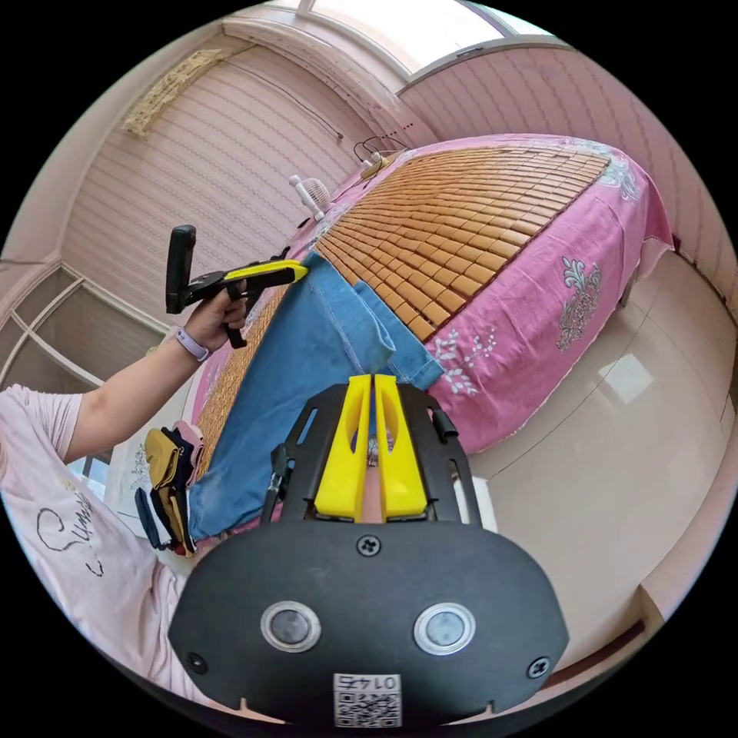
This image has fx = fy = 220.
Estimate depth: point column 399, row 492. (in cm) A rough figure will do.
6 cm

Is point column 513, row 241 in front of point column 333, row 473, as seen from the camera?
No

Which is nearer to us in this shot, point column 225, row 214 or point column 468, row 193?
Point column 468, row 193

How far is point column 492, row 295 from where the picture was taken (cm)? A rough figure will do.
20 cm

Distance, point column 399, row 492 to point column 468, row 193 (cm)? A rough figure will do.
48 cm

the camera and point column 514, row 385 less than 10 cm apart?
No

Give an estimate of the distance between point column 492, row 295 and point column 513, row 241. (in cm) A rough figure will do.
8 cm

Roughly how far is point column 225, row 214 from point column 514, row 385 in the actual scene (cm)? A rough figure will do.
214 cm

